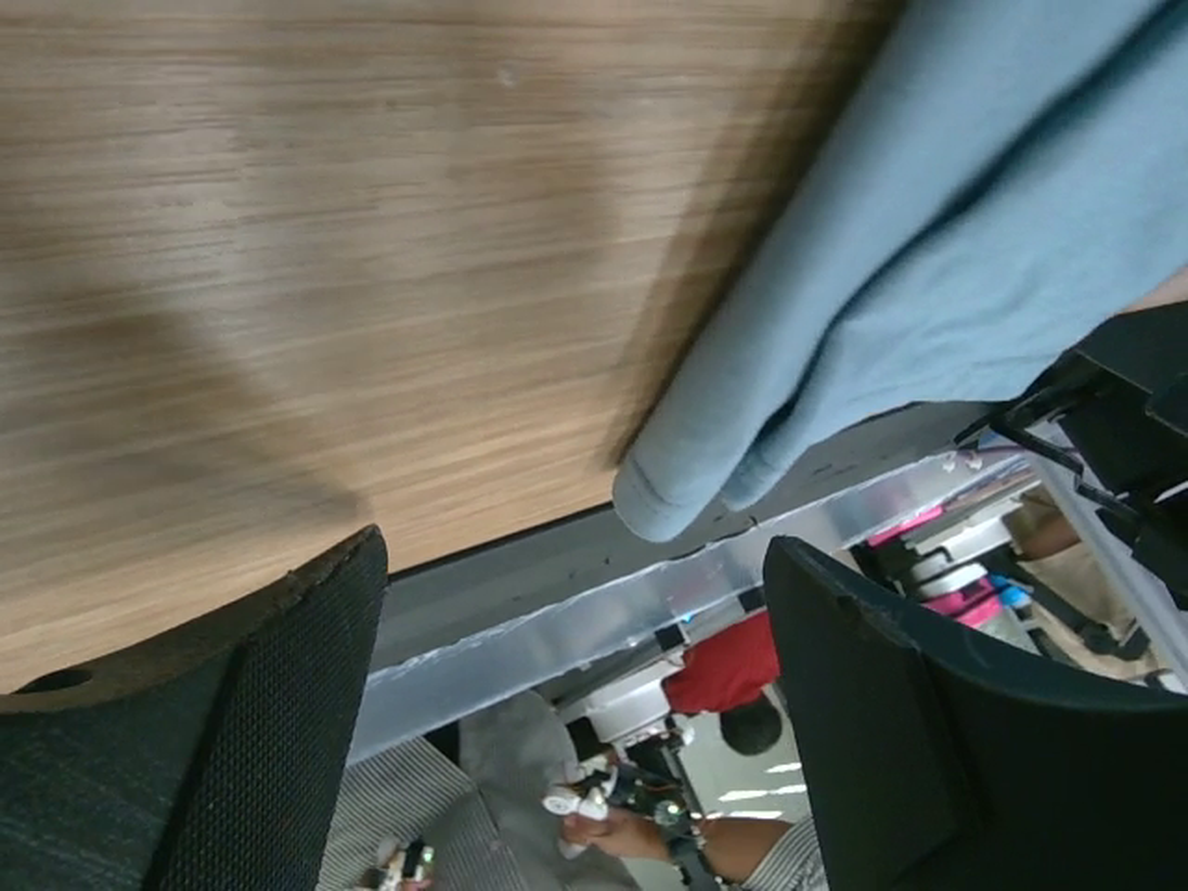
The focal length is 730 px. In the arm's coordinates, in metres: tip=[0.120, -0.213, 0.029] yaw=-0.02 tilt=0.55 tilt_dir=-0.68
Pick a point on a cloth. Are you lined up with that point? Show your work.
Cloth: pixel (992, 203)
Going straight down, the gripper lands at: (533, 444)
Offset right in the picture ~ 0.082 m
Offset up in the picture ~ 0.049 m
Picture right, in the arm's axes = (cos(yaw), sin(yaw)) = (cos(-0.02), sin(-0.02)) = (1.000, -0.020)
Picture up, in the arm's axes = (-sin(yaw), cos(yaw)) = (0.020, 1.000)
Move = offset right * picture right + offset up * picture up = 0.082 * (1.000, -0.020) + 0.049 * (0.020, 1.000) = (0.083, 0.047) m
Target = tip + move = (0.120, -0.213) + (0.083, 0.047) = (0.203, -0.166) m
Length of the move = sqrt(0.083**2 + 0.047**2) = 0.095 m
Lined up (within 0.02 m)? 0.095 >= 0.02, so no
